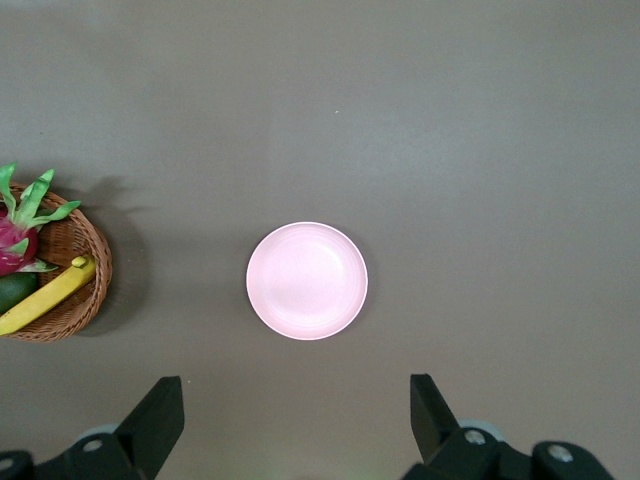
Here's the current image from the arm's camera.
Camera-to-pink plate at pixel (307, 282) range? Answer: 64.5cm
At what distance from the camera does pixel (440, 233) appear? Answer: 63.9cm
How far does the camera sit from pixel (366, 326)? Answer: 66.3cm
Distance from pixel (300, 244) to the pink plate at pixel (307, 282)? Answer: 6.5cm
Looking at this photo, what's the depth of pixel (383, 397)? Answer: 68.0cm
